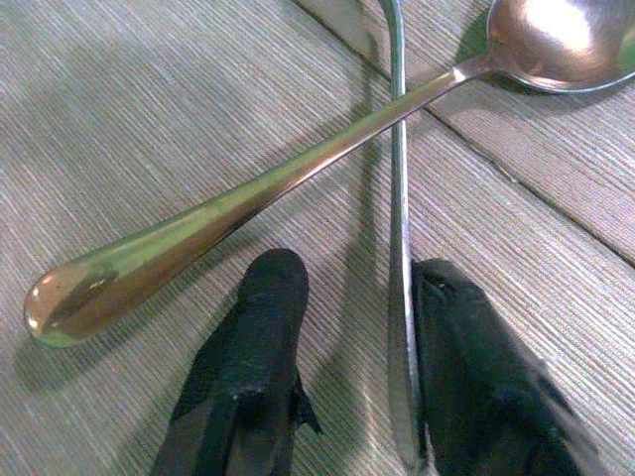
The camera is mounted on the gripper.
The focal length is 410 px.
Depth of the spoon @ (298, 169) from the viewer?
10.2 centimetres or so.
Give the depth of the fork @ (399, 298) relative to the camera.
Roughly 9.6 centimetres.
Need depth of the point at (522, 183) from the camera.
It's about 11.3 centimetres away.
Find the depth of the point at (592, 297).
It's roughly 10.5 centimetres from the lens.
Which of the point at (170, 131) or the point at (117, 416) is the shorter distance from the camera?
The closer one is the point at (117, 416).
